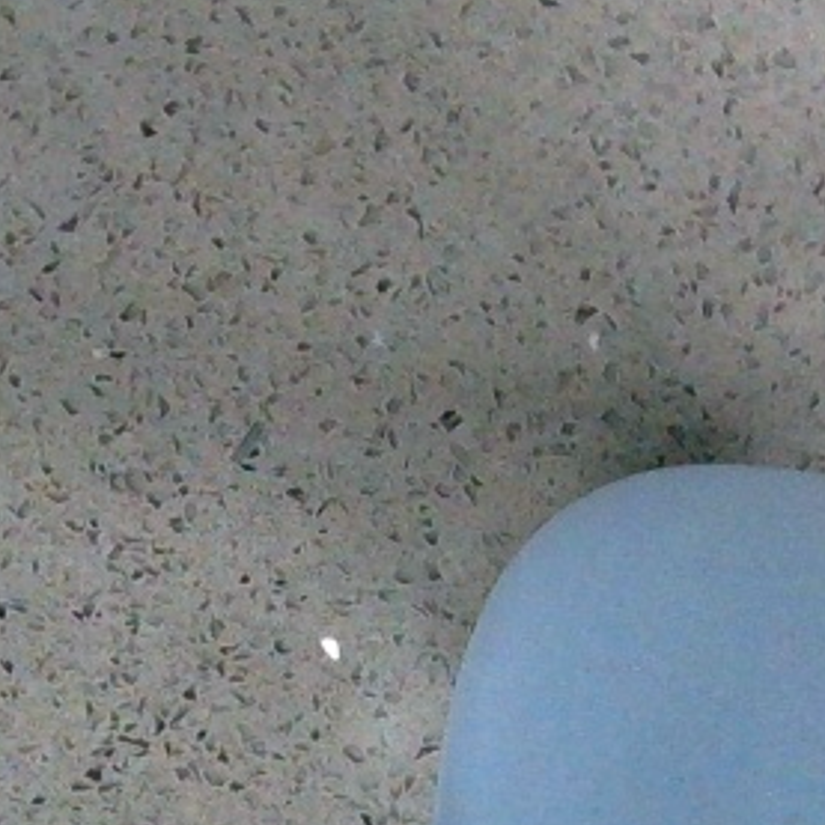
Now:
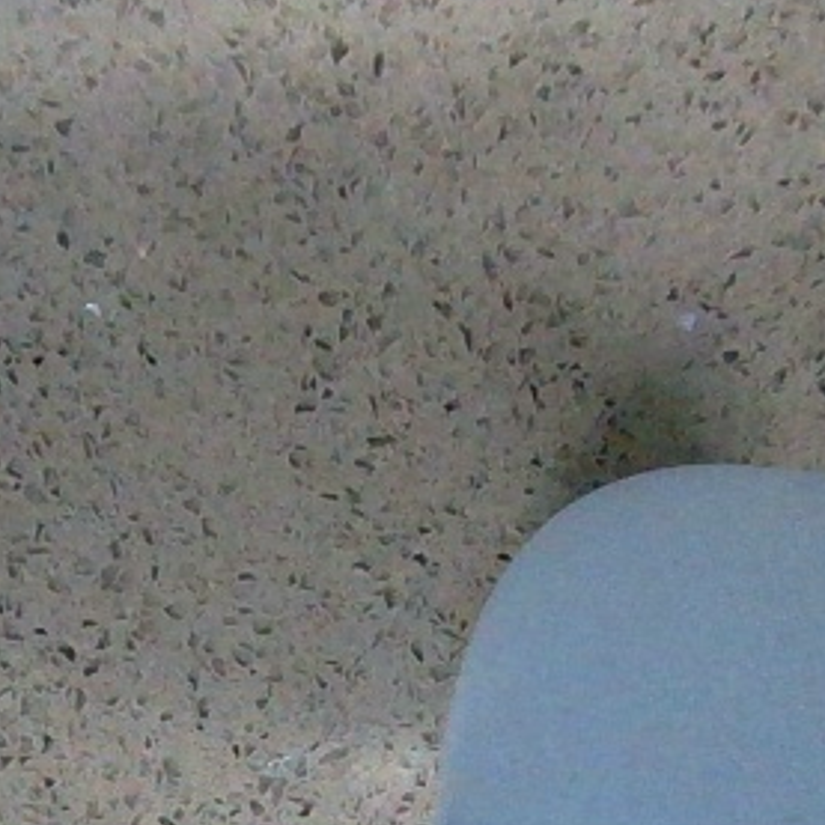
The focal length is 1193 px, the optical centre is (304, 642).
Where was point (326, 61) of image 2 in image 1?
out of view
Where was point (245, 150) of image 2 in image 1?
out of view
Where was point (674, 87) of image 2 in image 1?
out of view
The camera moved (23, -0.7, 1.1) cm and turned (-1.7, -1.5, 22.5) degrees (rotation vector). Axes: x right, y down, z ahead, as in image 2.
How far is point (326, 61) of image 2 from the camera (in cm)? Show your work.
Same point in image 1: out of view, so can't triangulate
Depth ≈ 17.9 cm
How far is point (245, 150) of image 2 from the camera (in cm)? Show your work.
Same point in image 1: out of view, so can't triangulate
Depth ≈ 18.0 cm
